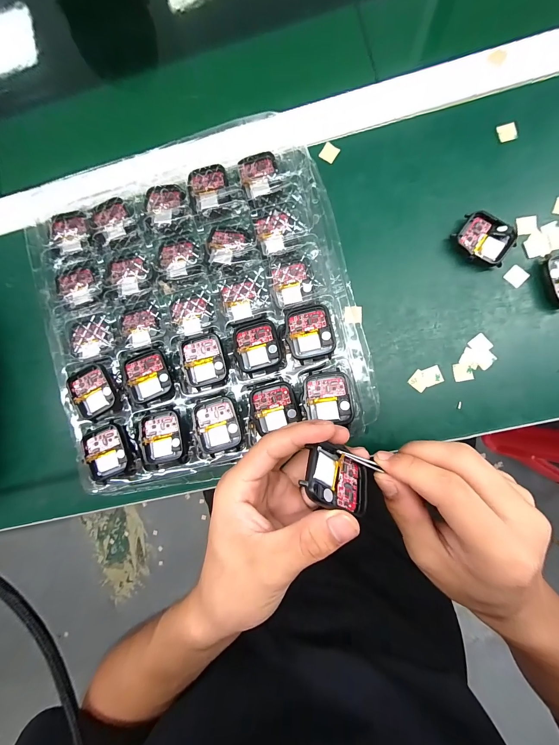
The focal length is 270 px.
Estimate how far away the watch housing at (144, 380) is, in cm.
24.0
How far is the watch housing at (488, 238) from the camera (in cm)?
23.9
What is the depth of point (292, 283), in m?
0.240
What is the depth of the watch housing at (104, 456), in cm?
23.9
